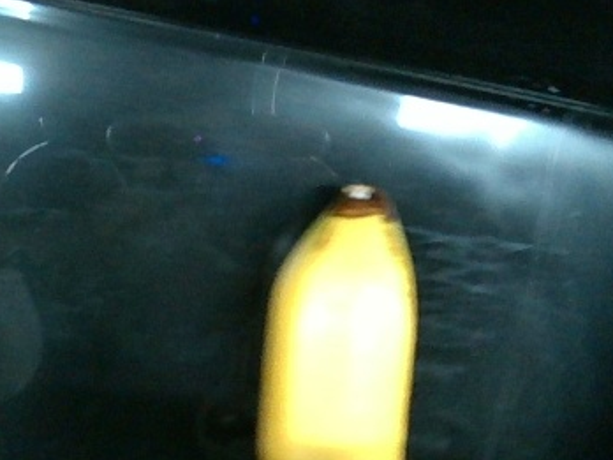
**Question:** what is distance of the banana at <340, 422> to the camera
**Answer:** 6.4 inches

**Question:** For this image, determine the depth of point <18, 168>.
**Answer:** 7.3 inches

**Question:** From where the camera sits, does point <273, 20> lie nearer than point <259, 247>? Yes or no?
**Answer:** yes

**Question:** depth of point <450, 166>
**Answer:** 7.8 inches

